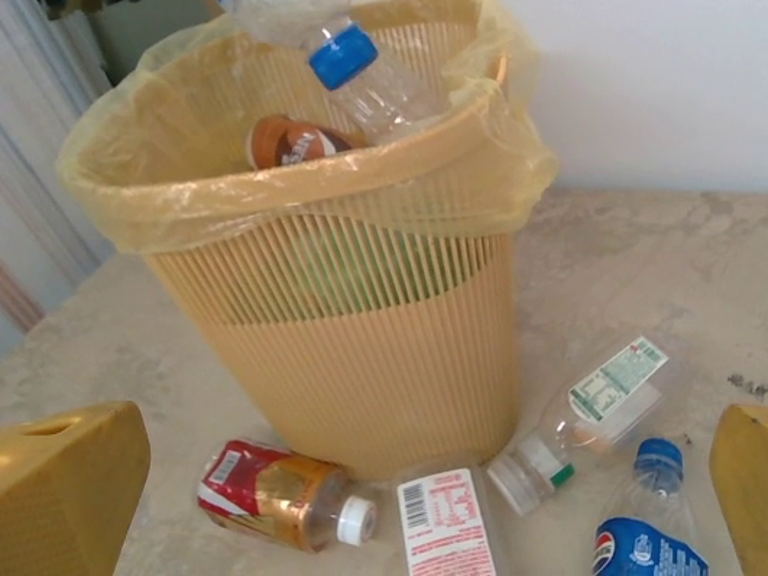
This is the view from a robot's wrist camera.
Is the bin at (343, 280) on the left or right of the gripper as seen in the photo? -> Left
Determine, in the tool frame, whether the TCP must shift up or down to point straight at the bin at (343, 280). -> Down
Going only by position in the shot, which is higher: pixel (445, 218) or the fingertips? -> Pixel (445, 218)
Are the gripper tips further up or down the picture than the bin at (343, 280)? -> Down
